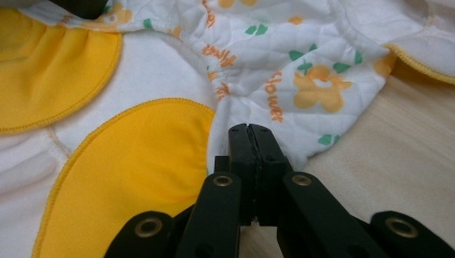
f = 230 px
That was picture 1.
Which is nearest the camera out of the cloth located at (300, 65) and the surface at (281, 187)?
the surface at (281, 187)
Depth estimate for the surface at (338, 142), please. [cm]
10.6 centimeters
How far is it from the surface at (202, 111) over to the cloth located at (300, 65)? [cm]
5.0 centimeters
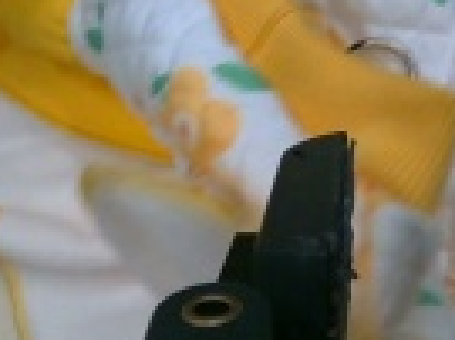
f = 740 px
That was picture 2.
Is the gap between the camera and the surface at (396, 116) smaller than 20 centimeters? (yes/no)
yes
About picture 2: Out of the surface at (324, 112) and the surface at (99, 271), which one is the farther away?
the surface at (99, 271)
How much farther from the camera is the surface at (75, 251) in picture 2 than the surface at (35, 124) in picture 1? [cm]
9.6 centimeters
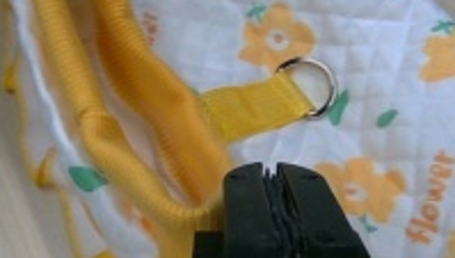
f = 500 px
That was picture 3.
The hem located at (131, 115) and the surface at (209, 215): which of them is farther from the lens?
the hem located at (131, 115)
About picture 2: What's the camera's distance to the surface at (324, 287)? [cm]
7.0 centimeters
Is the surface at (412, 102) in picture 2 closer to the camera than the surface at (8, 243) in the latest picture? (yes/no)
yes
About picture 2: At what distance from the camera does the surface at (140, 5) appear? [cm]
18.0 centimeters
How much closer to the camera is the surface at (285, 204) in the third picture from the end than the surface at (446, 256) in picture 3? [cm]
6.9 centimeters
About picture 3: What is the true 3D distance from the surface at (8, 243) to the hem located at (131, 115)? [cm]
6.7 centimeters
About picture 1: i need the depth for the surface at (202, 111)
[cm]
10.0 centimeters
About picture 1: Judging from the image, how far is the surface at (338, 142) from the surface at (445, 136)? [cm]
6.0 centimeters
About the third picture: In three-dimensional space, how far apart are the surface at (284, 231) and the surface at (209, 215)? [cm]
1.8 centimeters
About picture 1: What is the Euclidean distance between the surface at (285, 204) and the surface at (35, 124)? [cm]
13.9 centimeters
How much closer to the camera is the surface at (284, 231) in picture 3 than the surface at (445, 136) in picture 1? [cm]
3.7 centimeters
